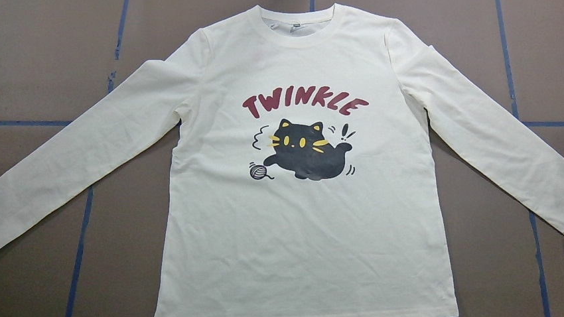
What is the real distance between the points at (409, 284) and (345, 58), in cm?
46.4
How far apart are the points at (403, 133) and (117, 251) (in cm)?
55.9
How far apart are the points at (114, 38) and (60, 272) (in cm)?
48.6
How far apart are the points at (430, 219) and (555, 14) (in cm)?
55.0
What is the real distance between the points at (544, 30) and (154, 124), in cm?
82.6
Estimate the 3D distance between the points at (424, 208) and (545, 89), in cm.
36.3
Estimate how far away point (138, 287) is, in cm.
78.6
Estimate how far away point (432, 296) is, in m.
0.787
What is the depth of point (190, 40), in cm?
95.6
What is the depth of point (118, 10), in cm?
99.1
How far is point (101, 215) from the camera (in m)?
0.829
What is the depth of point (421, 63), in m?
0.932
